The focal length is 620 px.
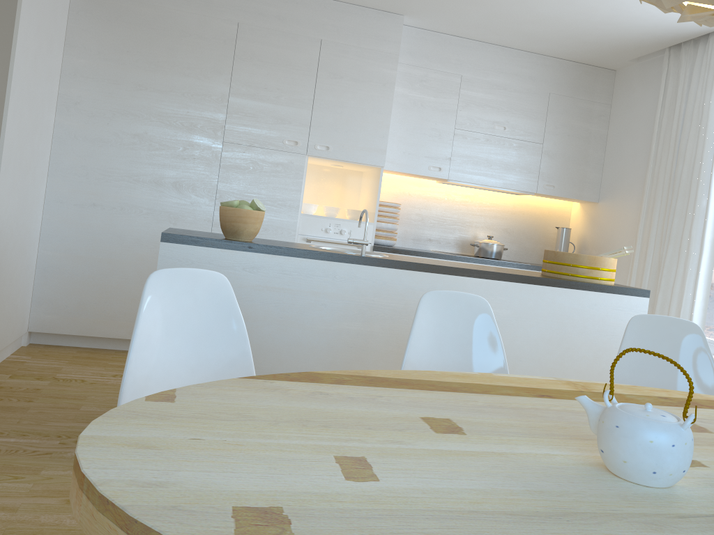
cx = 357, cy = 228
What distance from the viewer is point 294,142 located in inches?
177

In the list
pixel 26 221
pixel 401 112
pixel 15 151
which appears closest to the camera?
pixel 15 151

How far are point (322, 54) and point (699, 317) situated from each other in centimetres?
314

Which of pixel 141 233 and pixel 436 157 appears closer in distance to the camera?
pixel 141 233

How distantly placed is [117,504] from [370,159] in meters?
4.02

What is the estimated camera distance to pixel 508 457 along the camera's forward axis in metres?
1.05

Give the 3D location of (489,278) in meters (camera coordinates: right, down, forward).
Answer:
(0.63, 0.24, 2.93)

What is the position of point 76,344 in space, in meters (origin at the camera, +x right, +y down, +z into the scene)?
(-1.94, 0.80, 4.27)

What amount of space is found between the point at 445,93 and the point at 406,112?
0.36m

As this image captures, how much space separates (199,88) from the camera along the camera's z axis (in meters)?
4.32

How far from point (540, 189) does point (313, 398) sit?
4331 mm

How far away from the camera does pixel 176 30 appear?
4266 mm

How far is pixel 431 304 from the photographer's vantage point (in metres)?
2.12

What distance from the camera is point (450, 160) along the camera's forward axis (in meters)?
4.99

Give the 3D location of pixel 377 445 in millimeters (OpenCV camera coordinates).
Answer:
(34, 359, 1021)

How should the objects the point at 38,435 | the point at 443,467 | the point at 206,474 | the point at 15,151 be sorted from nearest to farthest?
the point at 206,474, the point at 443,467, the point at 38,435, the point at 15,151

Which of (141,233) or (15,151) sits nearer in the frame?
(15,151)

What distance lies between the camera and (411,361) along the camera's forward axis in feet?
6.68

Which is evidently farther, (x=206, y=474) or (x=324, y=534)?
(x=206, y=474)

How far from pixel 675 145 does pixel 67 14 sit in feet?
14.1

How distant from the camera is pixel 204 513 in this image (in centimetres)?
72

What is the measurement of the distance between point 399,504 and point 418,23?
4448mm

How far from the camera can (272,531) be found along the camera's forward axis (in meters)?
0.70
